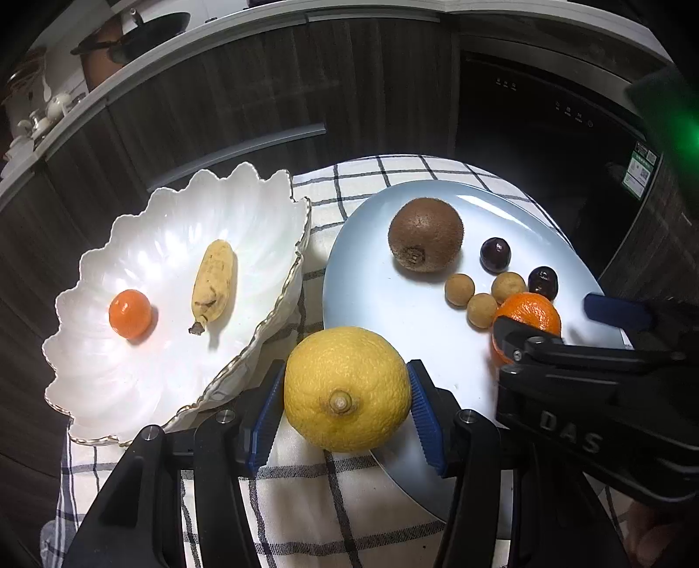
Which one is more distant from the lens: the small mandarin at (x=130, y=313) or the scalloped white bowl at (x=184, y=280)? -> The scalloped white bowl
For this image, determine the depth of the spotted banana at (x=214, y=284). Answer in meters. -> About 0.194 m
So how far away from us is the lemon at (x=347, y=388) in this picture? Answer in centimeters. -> About 8.1 cm
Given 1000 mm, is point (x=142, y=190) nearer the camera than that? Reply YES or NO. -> YES
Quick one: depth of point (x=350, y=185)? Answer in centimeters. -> About 31.2 cm
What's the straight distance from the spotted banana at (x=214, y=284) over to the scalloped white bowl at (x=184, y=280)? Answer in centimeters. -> About 8.0 cm
